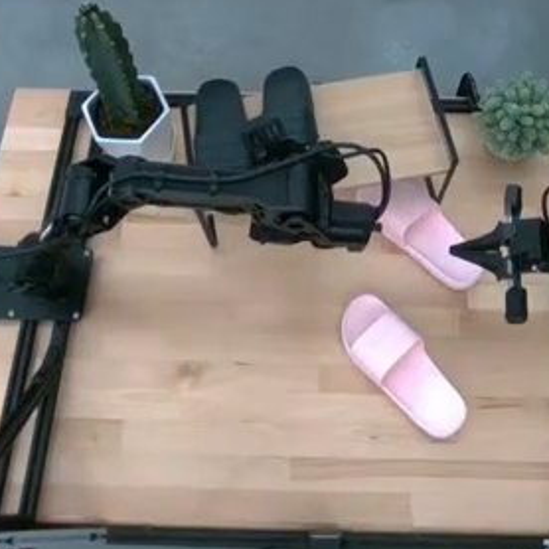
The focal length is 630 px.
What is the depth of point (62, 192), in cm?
72.4
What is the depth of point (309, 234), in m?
0.73
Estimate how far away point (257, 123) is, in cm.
80.2
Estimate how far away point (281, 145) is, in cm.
81.8
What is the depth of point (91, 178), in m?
0.73
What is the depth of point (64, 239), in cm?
80.5
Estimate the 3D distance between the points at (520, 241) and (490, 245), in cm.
8.8
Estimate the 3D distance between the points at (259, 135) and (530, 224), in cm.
36.0
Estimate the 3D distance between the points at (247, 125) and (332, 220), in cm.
16.7
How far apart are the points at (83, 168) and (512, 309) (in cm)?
55.8
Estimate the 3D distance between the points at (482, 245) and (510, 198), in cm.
7.6
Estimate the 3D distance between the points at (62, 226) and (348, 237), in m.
0.34
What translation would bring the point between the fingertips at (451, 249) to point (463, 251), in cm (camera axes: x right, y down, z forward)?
1.4, 0.2, -1.4
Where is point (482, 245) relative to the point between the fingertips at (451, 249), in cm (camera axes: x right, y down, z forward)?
4.2, -0.6, -1.1
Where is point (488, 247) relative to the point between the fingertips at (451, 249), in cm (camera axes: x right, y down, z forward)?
5.3, -0.3, 0.0
